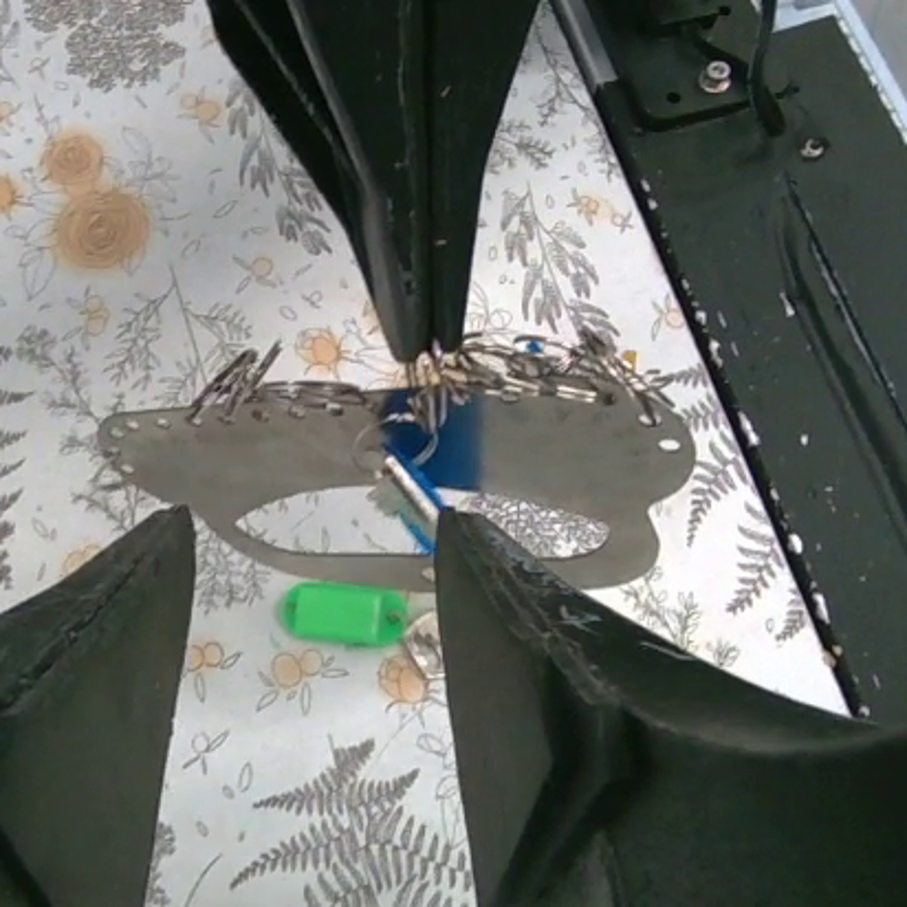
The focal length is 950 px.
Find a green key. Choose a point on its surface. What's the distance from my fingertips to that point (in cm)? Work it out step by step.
Where the fingertips would meet: at (305, 534), depth ≈ 14.9 cm
Green key: at (351, 615), depth ≈ 35.9 cm
Forward = object depth - fingertip depth = 35.9 - 14.9 = 21.0 cm
Right of the fingertips ≈ 1.4 cm
Down from the fingertips ≈ 5.7 cm
Distance = √(forward² + right² + down²) = √(21.0² + 1.4² + 5.7²) = 21.8 cm
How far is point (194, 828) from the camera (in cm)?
34.3
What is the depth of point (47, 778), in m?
0.079
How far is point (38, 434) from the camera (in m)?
0.399
